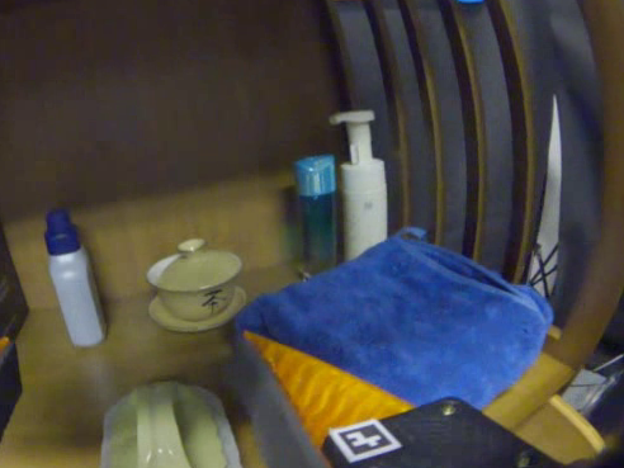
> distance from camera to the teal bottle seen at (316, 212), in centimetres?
40.4 cm.
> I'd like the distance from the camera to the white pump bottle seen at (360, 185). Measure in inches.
16.1 in.
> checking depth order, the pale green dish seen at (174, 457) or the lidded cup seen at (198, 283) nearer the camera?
The pale green dish.
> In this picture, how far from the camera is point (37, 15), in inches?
11.2 in.
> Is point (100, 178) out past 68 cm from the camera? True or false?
False.
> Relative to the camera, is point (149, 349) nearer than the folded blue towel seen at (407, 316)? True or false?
False.
